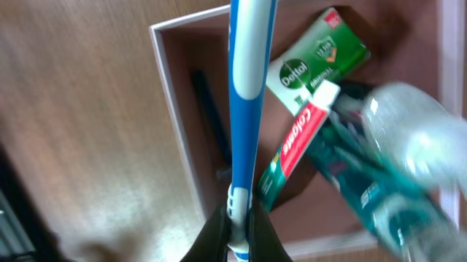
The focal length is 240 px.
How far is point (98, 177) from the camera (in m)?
0.284
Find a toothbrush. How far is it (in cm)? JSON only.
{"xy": [252, 13], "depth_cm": 4.7}
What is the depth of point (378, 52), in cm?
22.6
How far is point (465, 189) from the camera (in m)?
0.111
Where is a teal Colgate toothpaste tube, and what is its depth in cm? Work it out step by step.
Location: (314, 113)
Endpoints: (285, 137), (305, 149)
Apparent size = √((305 - 285)² + (149 - 137)²) = 23 px
Real size ≈ 2.2 cm
Depth = focal length × real size / apparent size = 240 × 2.2 / 23 = 23.0 cm
